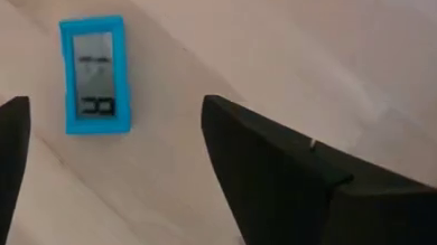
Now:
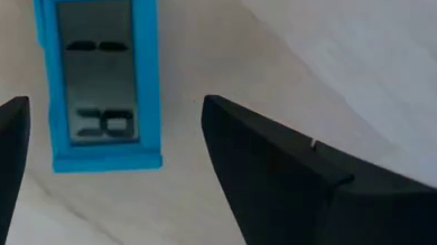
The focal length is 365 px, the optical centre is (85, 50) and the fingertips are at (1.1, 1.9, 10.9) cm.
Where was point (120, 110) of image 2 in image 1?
[106, 97]
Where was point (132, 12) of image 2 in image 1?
[111, 40]
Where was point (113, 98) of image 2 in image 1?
[102, 91]
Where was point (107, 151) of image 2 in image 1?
[97, 122]
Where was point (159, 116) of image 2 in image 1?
[128, 102]
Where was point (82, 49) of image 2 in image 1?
[85, 61]
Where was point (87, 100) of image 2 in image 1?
[88, 91]
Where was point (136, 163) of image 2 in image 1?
[114, 129]
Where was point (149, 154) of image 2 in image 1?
[122, 124]
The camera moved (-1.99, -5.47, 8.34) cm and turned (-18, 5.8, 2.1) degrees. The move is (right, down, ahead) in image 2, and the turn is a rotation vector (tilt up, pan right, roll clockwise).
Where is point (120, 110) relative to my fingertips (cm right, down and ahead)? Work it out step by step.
Same point in image 1: (106, 97)
Lens distortion: small
Corrected for the turn = (106, 97) rotated by (18, -5.8, -2.1) degrees = (68, -19)
Shift in y = -19 − 110 = -129 px
Pixels from centre = -19 − 50 = -69 px
Depth = (focal length × move down − pixels from centre × move ahead) ÷ shift = (365 × (-5.47) − (-69) × 8.34) ÷ (-129) = (-1996.55 − (-575.46)) ÷ (-129) = -1421.09 ÷ (-129) = 11.0 cm
Right of the camera = (x − centre x) × depth ÷ focal length = (120 − 85) × 11.0 ÷ 365 = 1.1 cm
Down from the camera = (y − centre y) × depth ÷ focal length = (110 − 50) × 11.0 ÷ 365 = 1.8 cm
From the fingertips = (right, down, depth) − fingertips = (1.1, 1.8, 11.0) − (1.1, 1.9, 10.9) = (0.0, -0.1, 0.1) cm
If I closed now, would that point be between the fingertips? yes
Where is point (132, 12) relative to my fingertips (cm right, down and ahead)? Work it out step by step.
Same point in image 1: (111, 40)
Lens distortion: small
Corrected for the turn = (111, 40) rotated by (18, -5.8, -2.1) degrees = (72, -80)
Shift in y = -80 − 12 = -92 px
Pixels from centre = -80 − 50 = -130 px
Depth = (focal length × move down − pixels from centre × move ahead) ÷ shift = (365 × (-5.47) − (-130) × 8.34) ÷ (-92) = (-1996.55 − (-1084.2)) ÷ (-92) = -912.35 ÷ (-92) = 9.9 cm
Right of the camera = (x − centre x) × depth ÷ focal length = (132 − 85) × 9.9 ÷ 365 = 1.3 cm
Down from the camera = (y − centre y) × depth ÷ focal length = (12 − 50) × 9.9 ÷ 365 = -1.0 cm
From the fingertips = (right, down, depth) − fingertips = (1.3, -1.0, 9.9) − (1.1, 1.9, 10.9) = (0.2, -2.9, -1.0) cm
If I closed now, would that point be between the fingertips? no
